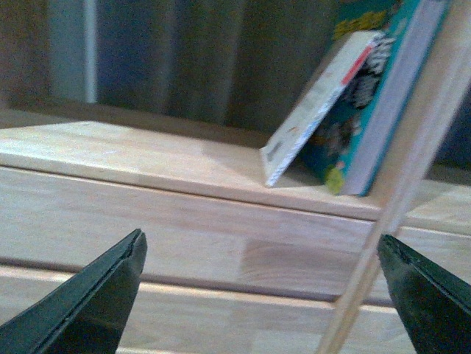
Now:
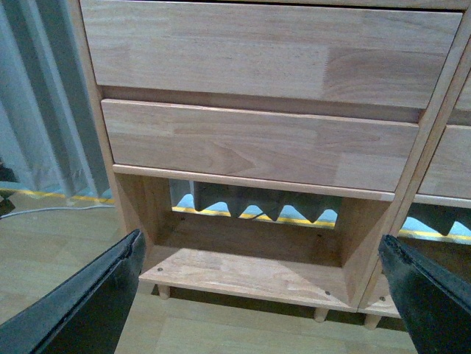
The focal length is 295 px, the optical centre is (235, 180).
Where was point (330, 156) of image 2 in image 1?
[245, 333]
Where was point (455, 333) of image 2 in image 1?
on the gripper
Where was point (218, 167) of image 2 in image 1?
hidden
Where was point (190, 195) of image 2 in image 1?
hidden
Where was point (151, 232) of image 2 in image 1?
out of view
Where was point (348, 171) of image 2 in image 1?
[264, 345]
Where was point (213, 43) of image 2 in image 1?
[111, 222]
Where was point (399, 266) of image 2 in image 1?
on the gripper
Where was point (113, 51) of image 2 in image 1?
out of view
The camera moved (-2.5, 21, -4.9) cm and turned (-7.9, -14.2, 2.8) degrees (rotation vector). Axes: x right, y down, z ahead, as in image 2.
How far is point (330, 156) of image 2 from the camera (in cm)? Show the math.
Match in image 1: (245, 333)
Lens distortion: small
With the camera's turn undone = (245, 333) rotated by (7.9, 14.2, -2.8) degrees = (324, 287)
Shift in y = 287 − 156 = 131 px
Pixels from centre = 287 − 180 = 107 px
Depth = (focal length × move down − pixels from centre × move ahead) / shift = (295 × 21 − 107 × (-4.9)) / 131 = (6195 − (-524.3)) / 131 = 6719.3 / 131 = 51.3 cm
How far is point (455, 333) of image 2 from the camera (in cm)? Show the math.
Match in image 1: it moves with the camera, so can't triangulate
Depth ≈ 7.1 cm
